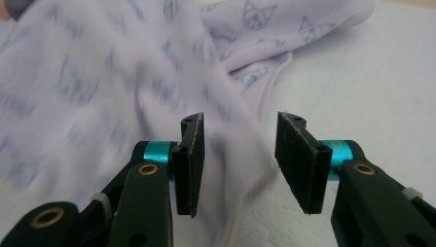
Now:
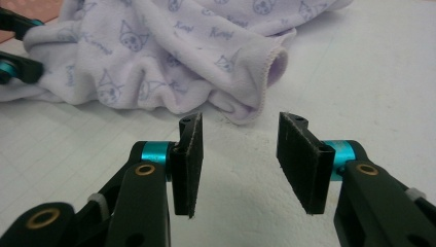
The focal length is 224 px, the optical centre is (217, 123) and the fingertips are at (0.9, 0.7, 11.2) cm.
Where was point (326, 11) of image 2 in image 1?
[335, 29]
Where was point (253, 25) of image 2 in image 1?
[242, 41]
